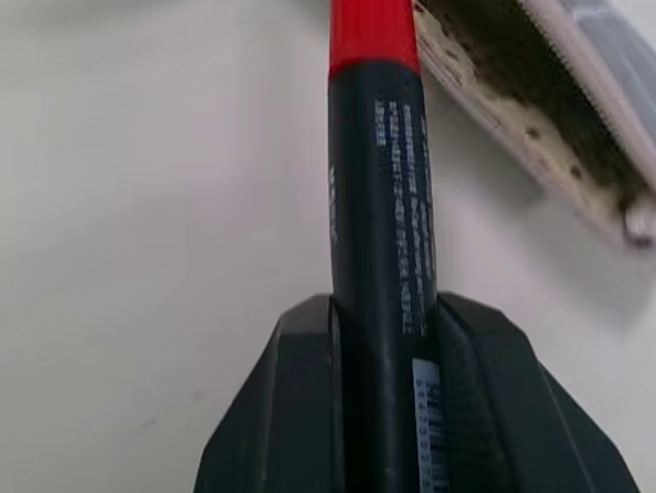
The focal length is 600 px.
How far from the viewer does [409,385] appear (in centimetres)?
8.0

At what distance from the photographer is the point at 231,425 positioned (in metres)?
0.065

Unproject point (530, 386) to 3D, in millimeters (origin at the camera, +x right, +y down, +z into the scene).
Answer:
(23, 16, 67)

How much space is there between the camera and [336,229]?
94 mm

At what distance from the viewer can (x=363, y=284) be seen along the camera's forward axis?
87 mm

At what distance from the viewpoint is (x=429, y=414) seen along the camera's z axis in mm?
79

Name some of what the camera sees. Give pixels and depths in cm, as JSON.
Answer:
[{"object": "red marker", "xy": [376, 180], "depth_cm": 9.3}]

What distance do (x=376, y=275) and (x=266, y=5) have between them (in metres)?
0.120

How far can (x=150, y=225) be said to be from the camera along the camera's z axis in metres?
0.129

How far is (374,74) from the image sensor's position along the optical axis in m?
0.101

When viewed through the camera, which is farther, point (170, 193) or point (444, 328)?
point (170, 193)

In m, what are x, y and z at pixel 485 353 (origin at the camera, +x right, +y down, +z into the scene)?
(0.019, 0.013, 0.072)

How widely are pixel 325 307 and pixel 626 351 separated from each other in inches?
3.72

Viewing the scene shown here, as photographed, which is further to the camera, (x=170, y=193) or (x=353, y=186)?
(x=170, y=193)

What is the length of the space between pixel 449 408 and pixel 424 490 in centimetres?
1.1

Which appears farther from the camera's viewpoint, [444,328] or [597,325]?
[597,325]

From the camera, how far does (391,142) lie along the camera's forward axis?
0.317 ft
